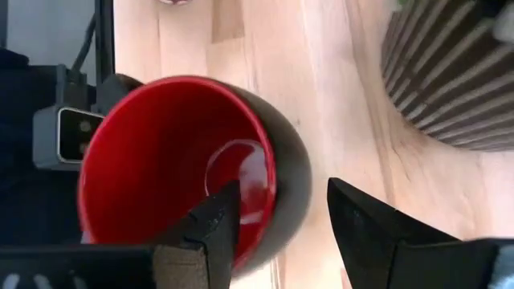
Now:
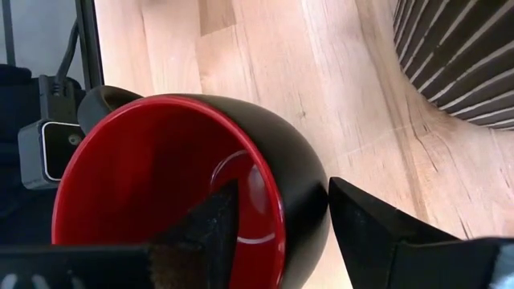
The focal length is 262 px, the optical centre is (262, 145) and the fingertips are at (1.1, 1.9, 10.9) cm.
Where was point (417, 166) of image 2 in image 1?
[393, 174]
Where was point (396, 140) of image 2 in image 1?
[376, 150]
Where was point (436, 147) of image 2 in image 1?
[409, 159]
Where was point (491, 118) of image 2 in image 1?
[457, 138]
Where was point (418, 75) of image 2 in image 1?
[399, 96]
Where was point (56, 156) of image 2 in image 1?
[68, 141]
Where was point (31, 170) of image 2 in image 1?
[43, 151]
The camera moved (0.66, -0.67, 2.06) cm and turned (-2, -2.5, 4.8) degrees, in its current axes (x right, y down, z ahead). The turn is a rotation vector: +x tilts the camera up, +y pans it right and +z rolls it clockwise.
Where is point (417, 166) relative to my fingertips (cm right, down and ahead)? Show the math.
Match in image 1: (393, 174)
Lens distortion: small
Without the rotation = (393, 174) rotated by (2, 2.5, -4.8) degrees = (409, 154)
Parallax in y = 154 - 166 = -12 px
Pixels from centre = 154 - 145 = 9 px
Depth = (focal length * move down - pixels from centre * move ahead) / parallax = (262 * (-0.67) - 9 * 2.06) / (-12) = (-175.54 - 18.54) / (-12) = -194.08 / (-12) = 16.2 cm
Right of the camera = (x - centre x) * depth / focal length = (417 - 262) * 16.2 / 262 = 9.6 cm
Down from the camera = (y - centre y) * depth / focal length = (166 - 145) * 16.2 / 262 = 1.3 cm
Offset = (right, down, depth) - fingertips = (9.6, 1.3, 16.2) - (1.1, 1.9, 10.9) = (8.5, -0.6, 5.3) cm
Between the fingers? no
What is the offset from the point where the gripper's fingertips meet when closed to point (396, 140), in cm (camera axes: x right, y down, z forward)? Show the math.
Match in image 1: (376, 150)
Lens distortion: small
Without the rotation = (376, 150) rotated by (2, 2.5, -4.8) degrees = (390, 131)
Parallax in y = 131 - 140 = -9 px, too small to triangulate
Depth: about 16.2 cm
Right of the camera = (x - centre x) * depth / focal length = (396 - 262) * 16.2 / 262 = 8.3 cm
Down from the camera = (y - centre y) * depth / focal length = (140 - 145) * 16.2 / 262 = -0.3 cm
Offset = (right, down, depth) - fingertips = (8.3, -0.3, 16.2) - (1.1, 1.9, 10.9) = (7.2, -2.2, 5.3) cm
Between the fingers? no
